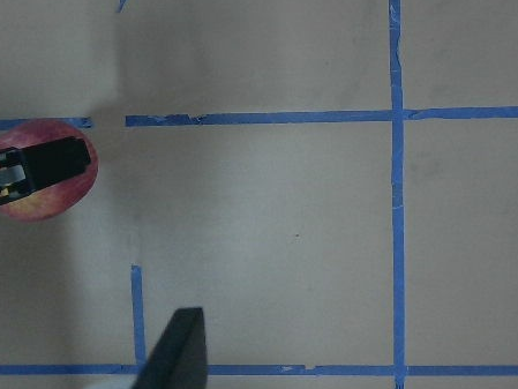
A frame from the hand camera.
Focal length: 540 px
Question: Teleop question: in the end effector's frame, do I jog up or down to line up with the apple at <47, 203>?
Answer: Down.

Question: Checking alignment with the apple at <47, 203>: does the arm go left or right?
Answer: left

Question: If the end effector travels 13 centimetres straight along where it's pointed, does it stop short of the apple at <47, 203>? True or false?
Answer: True.

